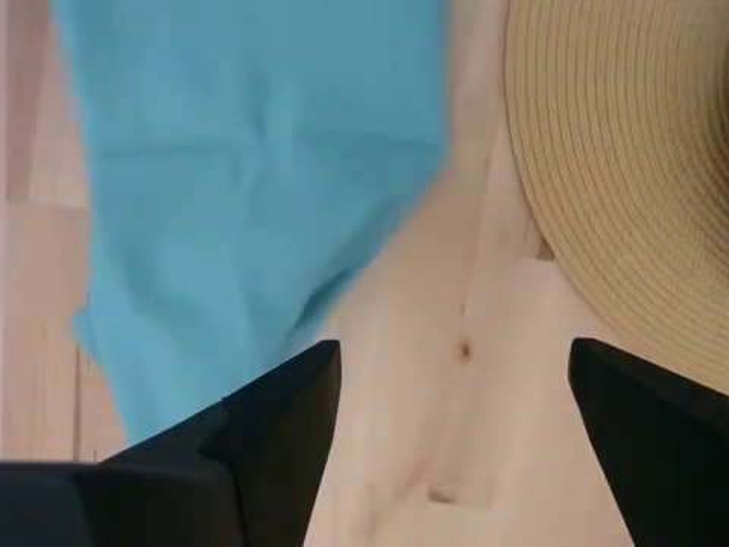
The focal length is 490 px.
* **camera-nearest of the point at (614, 386) and the point at (489, 40):** point at (614, 386)
* **closest between the point at (307, 490) and the napkin at (263, 167):** point at (307, 490)
* **range offset the point at (126, 245) behind the point at (570, 178) (cm):** 4.0
* **depth reading for the point at (278, 333) (cm):** 28.9
* **the point at (307, 490) / the napkin at (263, 167) distance (cm):** 21.5
